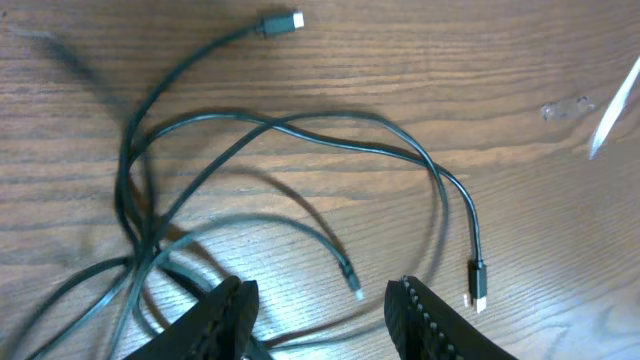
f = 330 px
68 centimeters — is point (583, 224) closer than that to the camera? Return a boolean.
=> true
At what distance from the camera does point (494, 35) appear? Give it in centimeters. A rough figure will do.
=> About 28 centimeters from the camera.
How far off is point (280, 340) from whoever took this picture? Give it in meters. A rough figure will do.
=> Looks like 0.22 meters.
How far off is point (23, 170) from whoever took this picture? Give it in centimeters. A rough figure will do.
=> Depth: 17 centimeters.
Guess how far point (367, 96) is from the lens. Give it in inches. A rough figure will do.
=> Looks like 9 inches.
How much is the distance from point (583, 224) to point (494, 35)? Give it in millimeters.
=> That's roughly 220 millimeters.
